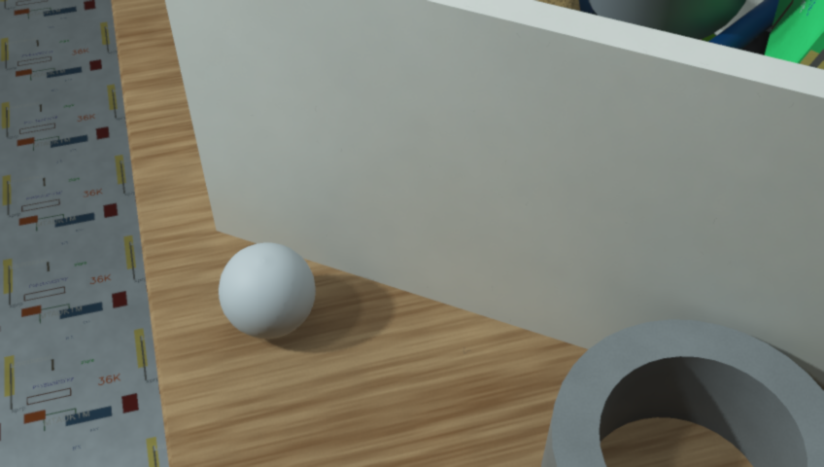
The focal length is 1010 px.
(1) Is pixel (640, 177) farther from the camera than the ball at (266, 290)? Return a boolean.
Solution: false
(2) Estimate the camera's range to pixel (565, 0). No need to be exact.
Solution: approximately 18 in
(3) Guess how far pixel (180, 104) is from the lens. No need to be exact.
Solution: approximately 22 in
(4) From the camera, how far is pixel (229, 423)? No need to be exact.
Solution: approximately 17 in
